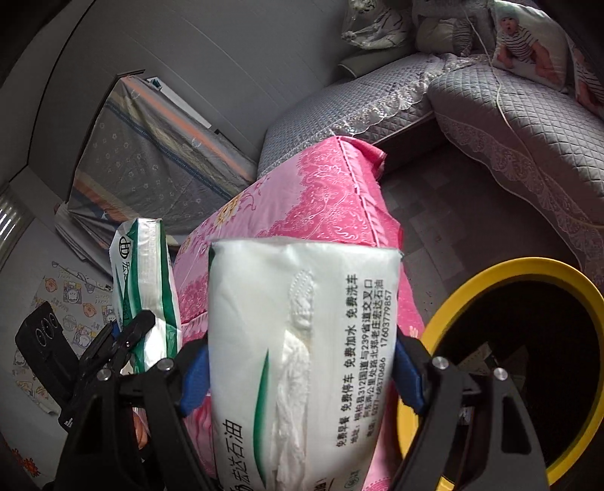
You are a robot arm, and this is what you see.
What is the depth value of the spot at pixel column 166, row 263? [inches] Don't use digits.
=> Eight inches
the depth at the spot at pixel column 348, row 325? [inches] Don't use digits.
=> Three inches
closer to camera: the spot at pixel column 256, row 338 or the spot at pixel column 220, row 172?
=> The spot at pixel column 256, row 338
